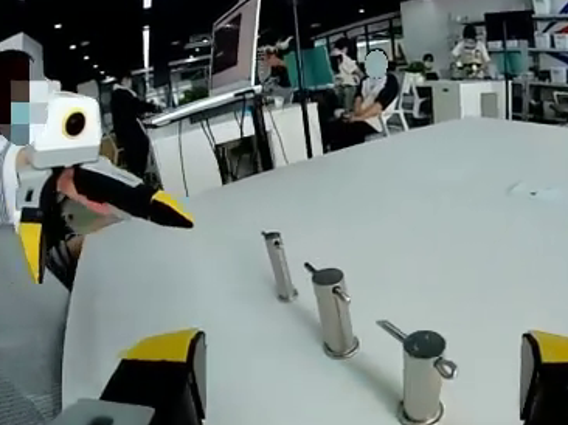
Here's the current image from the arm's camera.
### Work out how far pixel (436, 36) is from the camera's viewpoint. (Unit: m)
about 4.685 metres

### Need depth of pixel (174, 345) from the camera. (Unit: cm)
about 10.3 centimetres

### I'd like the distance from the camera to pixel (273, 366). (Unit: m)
about 0.216 metres

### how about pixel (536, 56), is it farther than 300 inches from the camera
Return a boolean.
false

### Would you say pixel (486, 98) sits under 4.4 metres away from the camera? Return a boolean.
true

